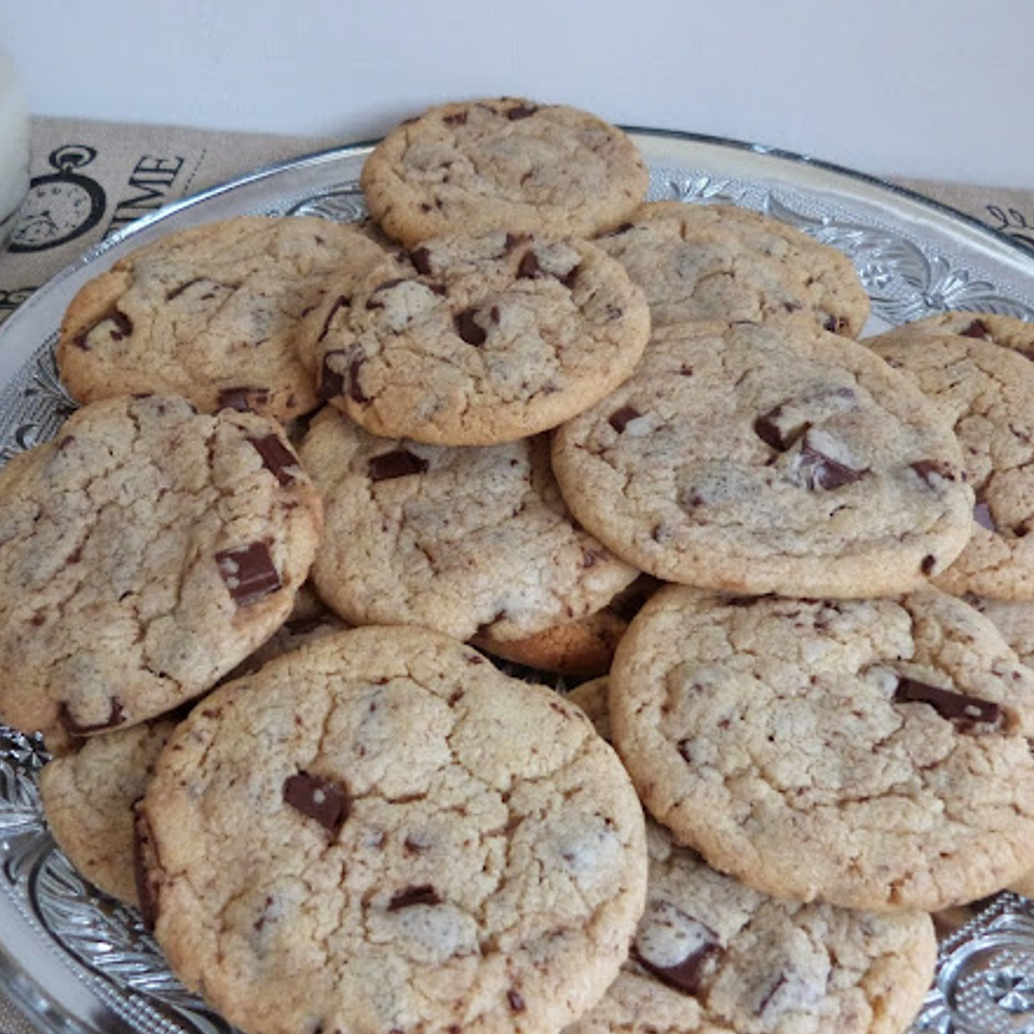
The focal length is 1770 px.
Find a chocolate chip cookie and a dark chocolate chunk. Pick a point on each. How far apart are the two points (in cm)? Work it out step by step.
Chocolate chip cookie: at (392, 859), depth ≈ 30.9 cm
Dark chocolate chunk: at (950, 702), depth ≈ 32.2 cm
Difference in the image plane ≈ 10.5 cm
Depth difference = 32.2 − 30.9 = 1.3 cm
Distance = √(difference in the image plane² + depth difference²) = √(10.5² + 1.3²) = 10.6 cm
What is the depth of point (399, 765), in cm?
31.9
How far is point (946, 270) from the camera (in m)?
0.431
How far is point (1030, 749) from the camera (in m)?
0.323
